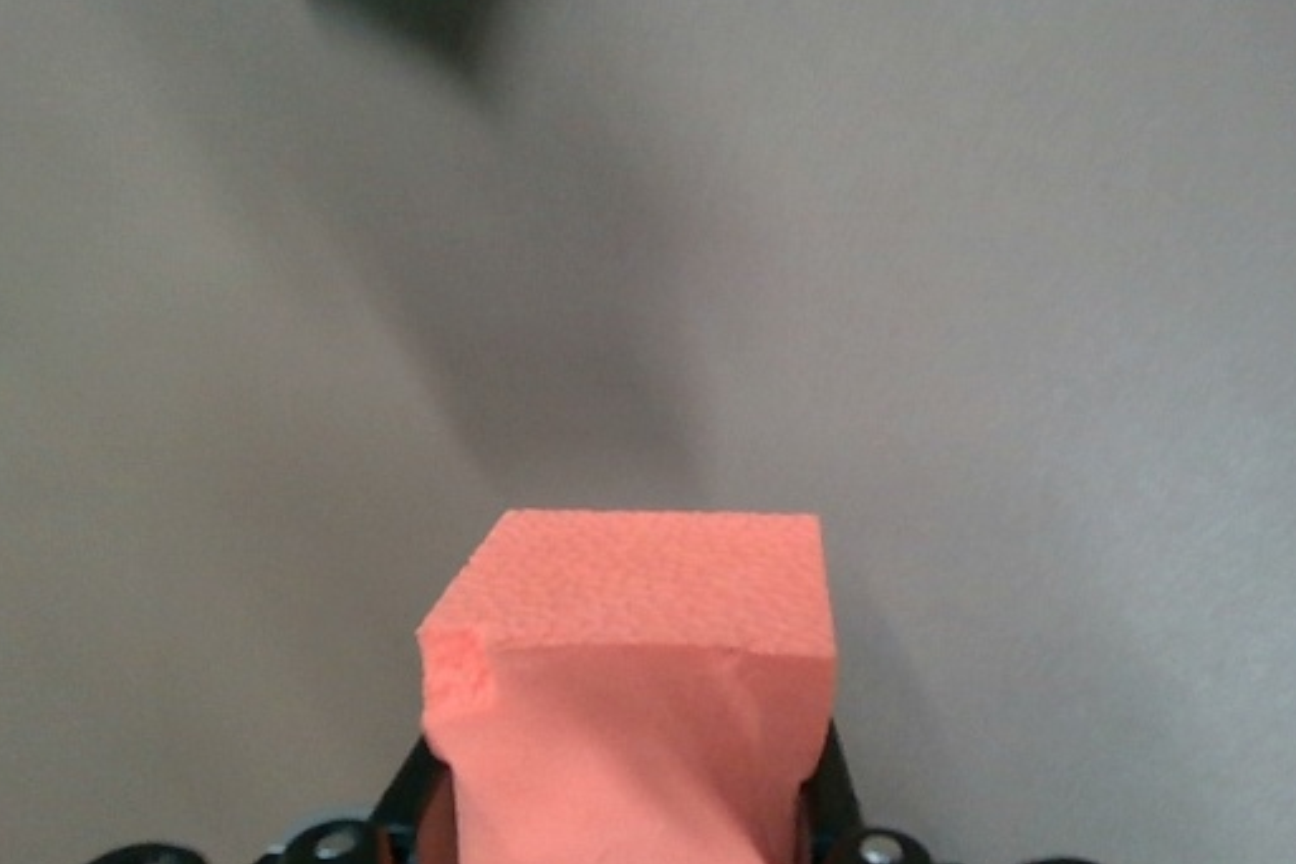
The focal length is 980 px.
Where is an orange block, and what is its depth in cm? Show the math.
Position in the image: (627, 665)
Edge pixels: (450, 765), (814, 765)
Span in pixels = 814 - 450 = 364 px
Real span ≈ 5.1 cm
Depth = focal length · real span / span in pixels = 980 · 5.1 / 364 = 13.7 cm
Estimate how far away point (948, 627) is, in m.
0.285
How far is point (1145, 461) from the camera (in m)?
0.263
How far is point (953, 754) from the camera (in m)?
0.295
